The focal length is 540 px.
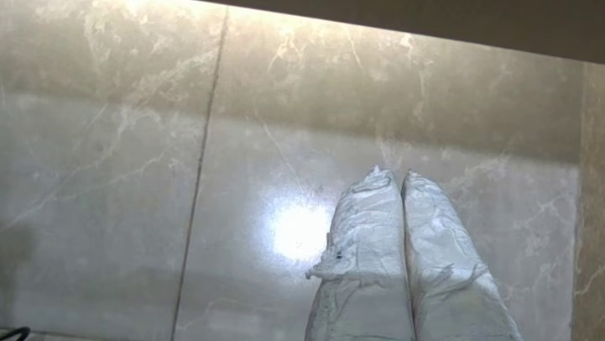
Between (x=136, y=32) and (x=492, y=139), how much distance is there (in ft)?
1.804

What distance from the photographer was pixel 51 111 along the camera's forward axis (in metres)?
0.800

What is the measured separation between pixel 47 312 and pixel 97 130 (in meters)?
0.257

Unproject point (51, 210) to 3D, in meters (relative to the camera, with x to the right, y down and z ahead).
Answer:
(-0.343, 0.057, 0.766)

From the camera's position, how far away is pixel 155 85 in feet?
2.664

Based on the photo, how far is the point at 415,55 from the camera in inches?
32.81

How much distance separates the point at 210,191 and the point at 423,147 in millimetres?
317

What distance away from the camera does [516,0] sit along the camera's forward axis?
52.0 centimetres

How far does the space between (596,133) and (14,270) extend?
83.6 cm

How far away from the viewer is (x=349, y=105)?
0.811 m

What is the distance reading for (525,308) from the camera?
28.97 inches

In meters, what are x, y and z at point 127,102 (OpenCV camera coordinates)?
(-0.248, -0.093, 0.805)

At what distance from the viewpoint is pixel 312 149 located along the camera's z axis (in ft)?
2.602

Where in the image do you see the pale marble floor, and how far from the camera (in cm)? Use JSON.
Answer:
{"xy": [65, 170], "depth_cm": 77.9}

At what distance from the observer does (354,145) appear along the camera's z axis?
2.610 ft
